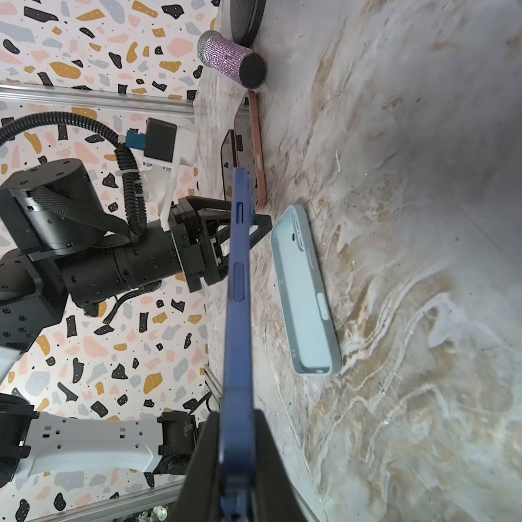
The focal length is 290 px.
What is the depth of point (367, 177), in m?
0.20
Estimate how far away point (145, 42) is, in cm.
66.6
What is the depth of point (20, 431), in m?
0.39
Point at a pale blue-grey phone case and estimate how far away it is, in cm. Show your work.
Position in the image: (309, 329)
Edge pixels: (283, 214), (320, 374)
Size in the image = √((320 - 283)² + (374 - 214)²) = 164 px
True size ≈ 15.6 cm
Depth = focal length × true size / size in the image = 290 × 15.6 / 164 = 27.6 cm
